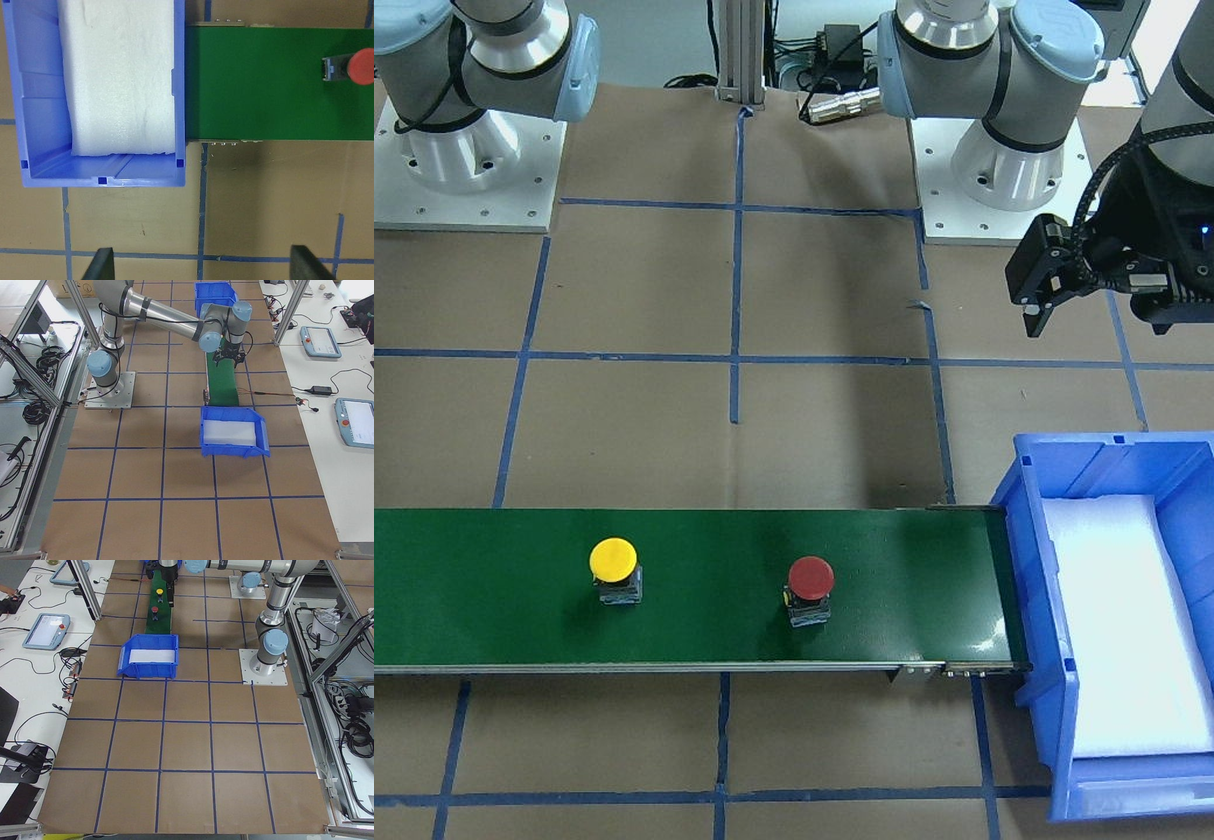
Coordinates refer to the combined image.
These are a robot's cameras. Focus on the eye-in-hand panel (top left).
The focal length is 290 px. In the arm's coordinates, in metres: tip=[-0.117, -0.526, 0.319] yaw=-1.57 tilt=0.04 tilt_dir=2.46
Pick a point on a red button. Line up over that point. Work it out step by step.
Red button: at (357, 67)
Spot straight below the gripper: (191, 155)
Error right in the image ≈ 0.181 m
Error up in the image ≈ 0.119 m
Image right, in the arm's axes = (cos(yaw), sin(yaw)) = (cos(-1.57), sin(-1.57)) = (0.001, -1.000)
Image up, in the arm's axes = (-sin(yaw), cos(yaw)) = (1.000, 0.001)
Move = error right · image right + error up · image up = 0.181 · (0.001, -1.000) + 0.119 · (1.000, 0.001) = (0.119, -0.181) m
New position = tip + move = (-0.117, -0.526) + (0.119, -0.181) = (0.002, -0.707) m
Length of the move = √(0.119² + (-0.181)²) = 0.217 m
Lined up to begin with (within 0.02 m)? 0.217 ≥ 0.02, so no
